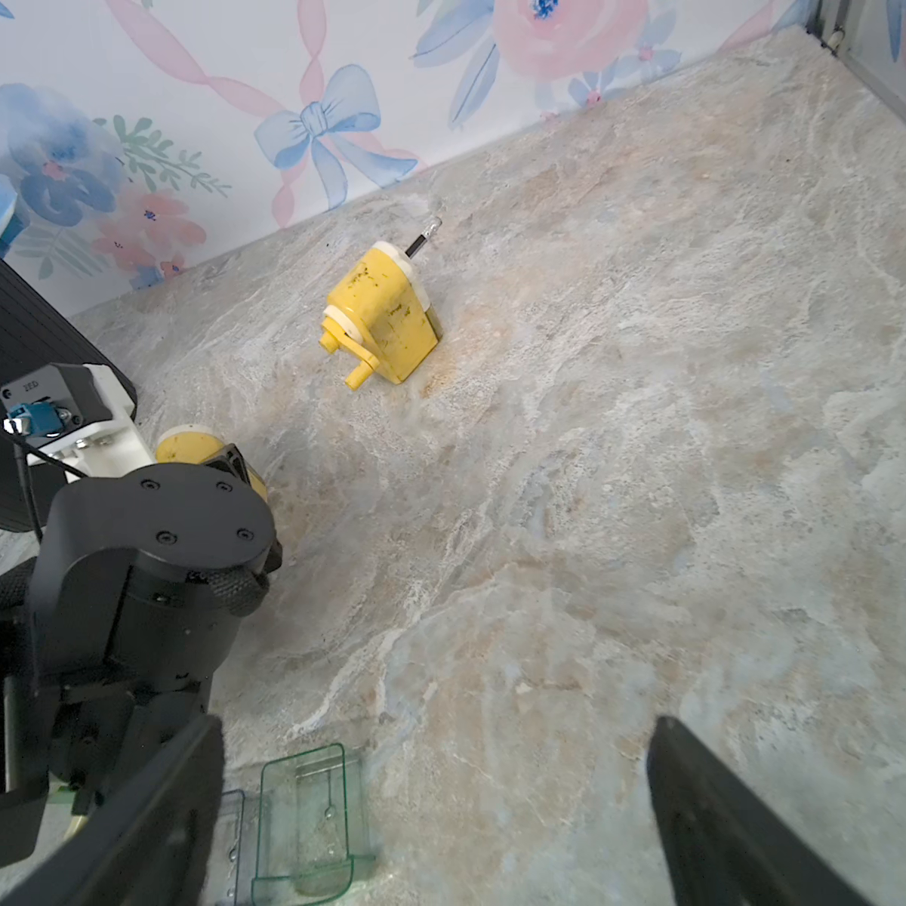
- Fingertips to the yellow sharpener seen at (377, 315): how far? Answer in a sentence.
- The straight-line distance between the gripper tips and the yellow sharpener seen at (377, 315) is 31.5 centimeters.
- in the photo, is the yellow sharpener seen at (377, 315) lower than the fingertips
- No.
